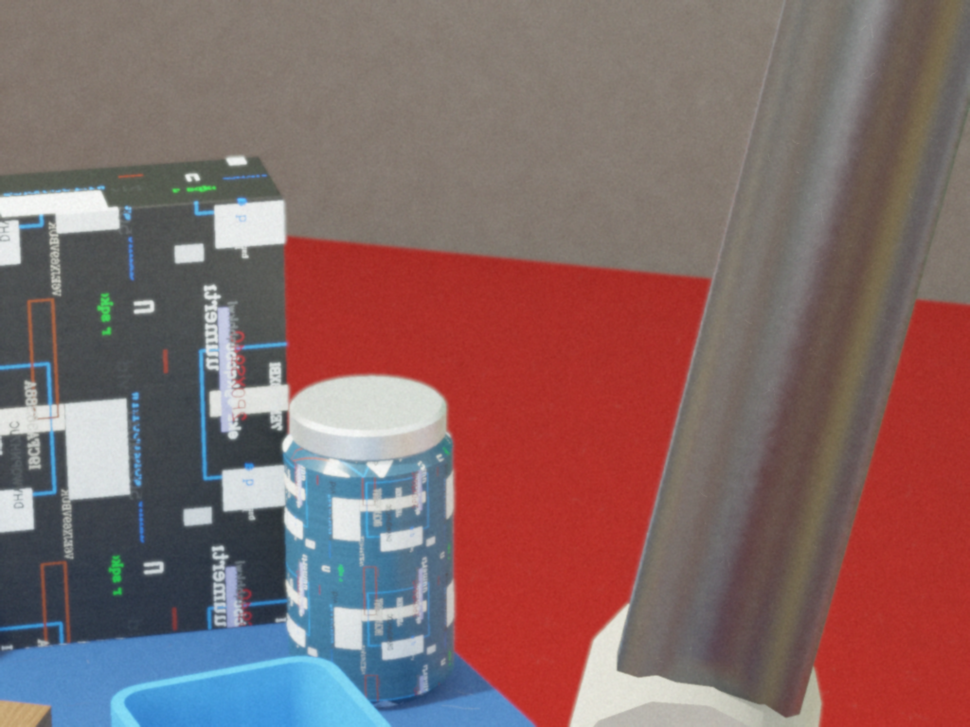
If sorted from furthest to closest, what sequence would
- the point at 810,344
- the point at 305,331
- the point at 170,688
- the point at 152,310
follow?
the point at 305,331 > the point at 152,310 > the point at 170,688 > the point at 810,344

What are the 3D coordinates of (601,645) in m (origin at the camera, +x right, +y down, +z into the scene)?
(0.038, 0.091, 1.147)

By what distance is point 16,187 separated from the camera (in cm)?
161.6

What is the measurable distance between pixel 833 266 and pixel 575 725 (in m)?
0.173

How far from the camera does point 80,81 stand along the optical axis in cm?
408.8

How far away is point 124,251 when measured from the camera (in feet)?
5.236

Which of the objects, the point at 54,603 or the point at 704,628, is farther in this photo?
the point at 54,603

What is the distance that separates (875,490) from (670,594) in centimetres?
231.3

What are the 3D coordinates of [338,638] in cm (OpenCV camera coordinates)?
(-6.5, 12.3, 158.0)

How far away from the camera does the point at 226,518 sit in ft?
5.424

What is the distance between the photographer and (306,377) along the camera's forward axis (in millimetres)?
3653

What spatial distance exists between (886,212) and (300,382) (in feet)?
8.640

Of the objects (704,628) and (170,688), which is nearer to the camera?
(704,628)

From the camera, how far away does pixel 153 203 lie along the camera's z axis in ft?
5.228

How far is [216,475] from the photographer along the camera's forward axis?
164.5 centimetres

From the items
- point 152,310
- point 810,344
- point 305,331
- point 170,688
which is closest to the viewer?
point 810,344

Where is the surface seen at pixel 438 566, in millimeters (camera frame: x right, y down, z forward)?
(-21, 91, 1582)

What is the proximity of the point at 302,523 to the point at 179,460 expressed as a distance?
0.093 metres

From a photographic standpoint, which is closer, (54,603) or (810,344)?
(810,344)

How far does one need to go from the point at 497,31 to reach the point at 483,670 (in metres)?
1.103

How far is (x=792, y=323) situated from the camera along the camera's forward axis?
103.6 centimetres

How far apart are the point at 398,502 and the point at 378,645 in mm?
69

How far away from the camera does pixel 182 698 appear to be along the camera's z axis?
4.887ft
